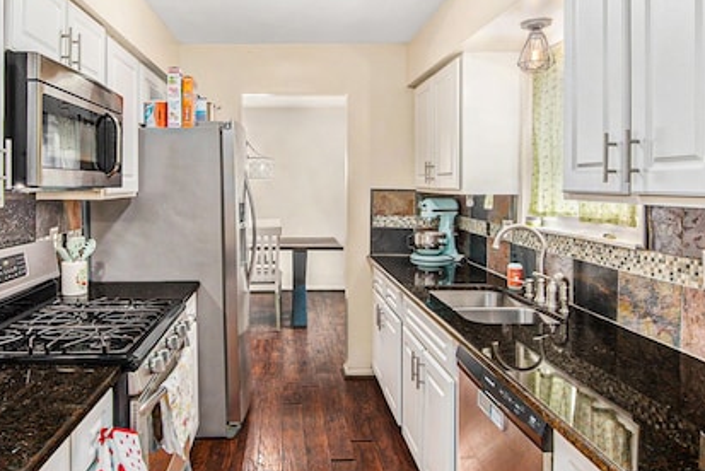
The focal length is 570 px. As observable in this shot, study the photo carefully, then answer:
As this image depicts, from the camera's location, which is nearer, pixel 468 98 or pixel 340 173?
pixel 468 98

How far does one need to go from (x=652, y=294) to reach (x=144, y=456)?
1746 millimetres

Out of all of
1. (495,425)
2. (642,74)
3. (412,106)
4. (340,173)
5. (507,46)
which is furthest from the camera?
(340,173)

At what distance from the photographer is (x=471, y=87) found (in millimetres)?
3057

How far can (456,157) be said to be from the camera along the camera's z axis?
316 centimetres

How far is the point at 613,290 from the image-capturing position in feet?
7.34

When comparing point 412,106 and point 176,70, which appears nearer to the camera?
point 176,70

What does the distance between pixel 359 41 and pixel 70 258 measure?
7.90ft

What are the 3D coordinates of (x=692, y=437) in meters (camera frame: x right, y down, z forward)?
(0.70, 0.41, 1.30)

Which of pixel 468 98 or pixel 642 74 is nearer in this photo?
pixel 642 74

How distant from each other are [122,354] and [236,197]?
56.3 inches

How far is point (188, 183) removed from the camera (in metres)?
2.99

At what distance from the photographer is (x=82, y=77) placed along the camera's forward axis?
192cm

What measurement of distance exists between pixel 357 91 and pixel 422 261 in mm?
1313

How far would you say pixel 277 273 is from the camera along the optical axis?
5.73 m

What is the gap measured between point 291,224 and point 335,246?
4.89 feet

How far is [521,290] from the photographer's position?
2.86m

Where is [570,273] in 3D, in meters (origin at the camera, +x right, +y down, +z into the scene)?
(0.92, 0.15, 2.54)

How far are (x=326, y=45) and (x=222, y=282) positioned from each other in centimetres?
191

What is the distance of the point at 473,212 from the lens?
374 cm

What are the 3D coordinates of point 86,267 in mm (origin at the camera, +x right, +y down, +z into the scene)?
(-1291, 152, 2675)

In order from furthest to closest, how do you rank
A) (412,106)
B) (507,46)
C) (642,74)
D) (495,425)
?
(412,106) > (507,46) > (495,425) > (642,74)

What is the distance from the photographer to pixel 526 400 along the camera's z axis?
1541 millimetres
